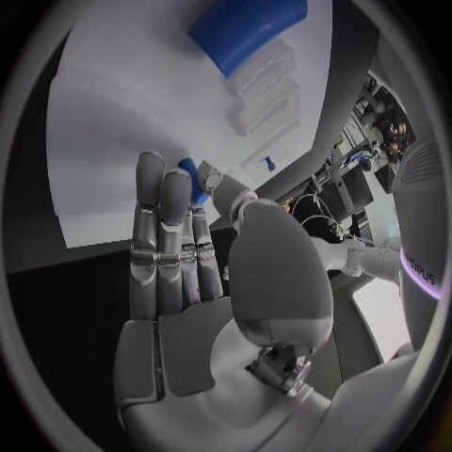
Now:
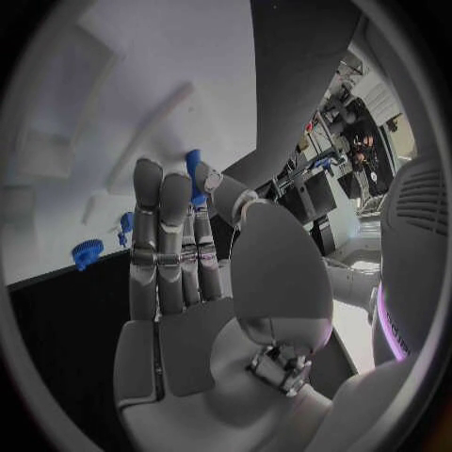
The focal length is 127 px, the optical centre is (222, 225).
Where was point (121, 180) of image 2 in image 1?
[251, 162]
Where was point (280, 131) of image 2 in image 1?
[325, 137]
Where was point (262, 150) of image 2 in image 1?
[313, 150]
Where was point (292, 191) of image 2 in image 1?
[330, 186]
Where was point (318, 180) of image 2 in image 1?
[355, 174]
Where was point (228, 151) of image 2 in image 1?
[298, 151]
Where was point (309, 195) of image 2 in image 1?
[347, 189]
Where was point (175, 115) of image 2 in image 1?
[288, 133]
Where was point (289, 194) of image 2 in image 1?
[327, 189]
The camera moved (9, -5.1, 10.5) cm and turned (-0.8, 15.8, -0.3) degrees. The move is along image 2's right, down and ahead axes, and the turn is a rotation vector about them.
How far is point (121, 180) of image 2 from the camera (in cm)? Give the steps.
Match in image 1: (251, 162)
Lens distortion: too large to triangulate
Depth ≈ 9.6 cm
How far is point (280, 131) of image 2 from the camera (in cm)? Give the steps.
Match in image 1: (325, 137)
Lens distortion: too large to triangulate
Depth ≈ 18.3 cm
